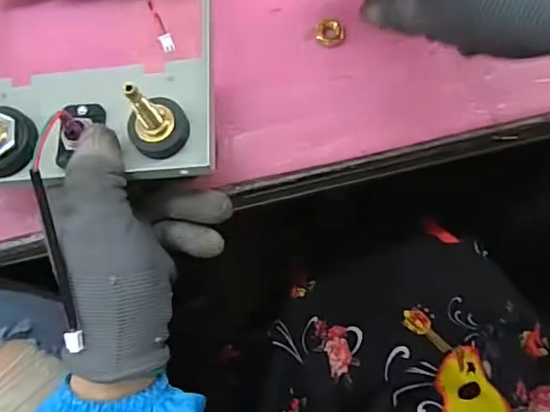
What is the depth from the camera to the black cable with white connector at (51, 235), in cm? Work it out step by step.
Edge pixels: (63, 111), (63, 345)
True size across the view ≈ 11.6 cm
Apparent size = 345 − 111 = 234 px
Focal length ≈ 540 px
Depth = focal length × true size ÷ apparent size = 540 × 11.6 ÷ 234 = 26.8 cm
